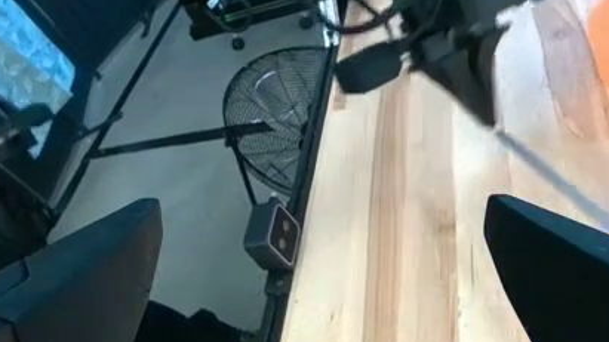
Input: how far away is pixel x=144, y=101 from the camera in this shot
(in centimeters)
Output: 252.7
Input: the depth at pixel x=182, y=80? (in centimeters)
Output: 250.9
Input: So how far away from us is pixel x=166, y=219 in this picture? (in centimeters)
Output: 185.0
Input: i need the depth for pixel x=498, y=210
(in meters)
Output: 0.106
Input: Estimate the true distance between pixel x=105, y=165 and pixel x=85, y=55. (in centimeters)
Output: 84.6
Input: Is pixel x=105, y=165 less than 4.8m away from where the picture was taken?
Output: Yep
